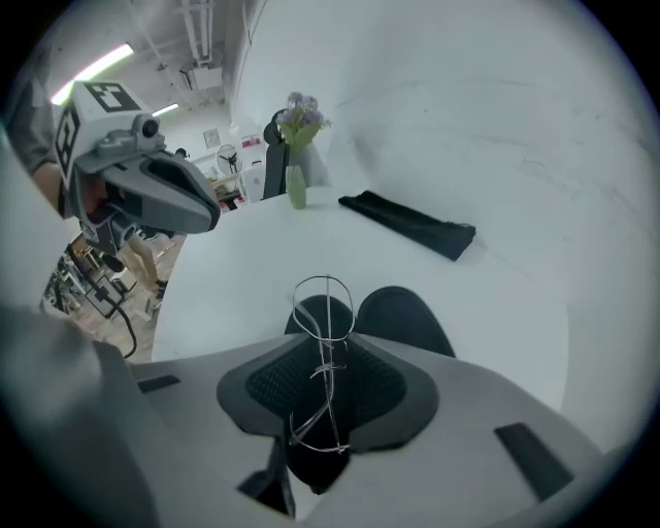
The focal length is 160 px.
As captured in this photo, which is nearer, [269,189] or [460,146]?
[460,146]

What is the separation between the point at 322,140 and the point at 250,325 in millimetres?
683

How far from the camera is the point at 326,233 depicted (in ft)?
1.115

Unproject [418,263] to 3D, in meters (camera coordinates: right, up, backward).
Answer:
(0.144, -0.005, -0.240)

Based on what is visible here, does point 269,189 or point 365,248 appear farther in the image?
point 269,189

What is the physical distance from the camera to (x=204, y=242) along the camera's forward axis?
385 millimetres

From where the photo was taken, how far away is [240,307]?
0.210 metres

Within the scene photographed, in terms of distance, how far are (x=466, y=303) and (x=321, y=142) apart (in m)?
0.710

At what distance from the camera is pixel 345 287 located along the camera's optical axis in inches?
8.26

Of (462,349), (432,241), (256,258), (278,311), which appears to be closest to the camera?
(462,349)

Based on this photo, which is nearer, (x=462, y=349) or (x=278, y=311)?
(x=462, y=349)

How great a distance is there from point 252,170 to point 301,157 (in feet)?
2.720

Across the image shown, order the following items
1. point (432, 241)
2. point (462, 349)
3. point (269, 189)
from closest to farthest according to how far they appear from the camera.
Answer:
point (462, 349) < point (432, 241) < point (269, 189)

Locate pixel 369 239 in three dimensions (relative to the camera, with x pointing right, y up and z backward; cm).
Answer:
(7.6, 4.1, -30.5)

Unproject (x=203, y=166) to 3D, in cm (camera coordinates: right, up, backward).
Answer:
(-304.2, 223.4, -275.6)

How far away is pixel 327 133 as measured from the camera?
0.502m

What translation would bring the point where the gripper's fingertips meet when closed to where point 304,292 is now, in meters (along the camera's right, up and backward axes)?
(-0.032, 0.007, -0.114)

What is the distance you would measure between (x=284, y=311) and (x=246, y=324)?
0.055 m

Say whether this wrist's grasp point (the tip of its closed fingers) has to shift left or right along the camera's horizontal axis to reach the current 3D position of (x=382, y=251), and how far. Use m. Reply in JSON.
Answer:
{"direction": "right", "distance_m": 0.098}

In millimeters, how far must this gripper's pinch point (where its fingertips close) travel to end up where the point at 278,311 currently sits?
115

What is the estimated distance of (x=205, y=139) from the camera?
277.2cm

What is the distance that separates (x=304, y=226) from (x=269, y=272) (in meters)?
0.163

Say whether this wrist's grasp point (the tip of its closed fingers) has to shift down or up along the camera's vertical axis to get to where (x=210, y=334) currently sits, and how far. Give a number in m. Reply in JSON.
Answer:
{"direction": "down", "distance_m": 0.052}

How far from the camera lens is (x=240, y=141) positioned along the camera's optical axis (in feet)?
3.512

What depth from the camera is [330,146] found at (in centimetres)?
52.6

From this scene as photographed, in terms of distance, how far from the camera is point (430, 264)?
23.4 cm

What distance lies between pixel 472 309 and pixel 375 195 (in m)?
0.399
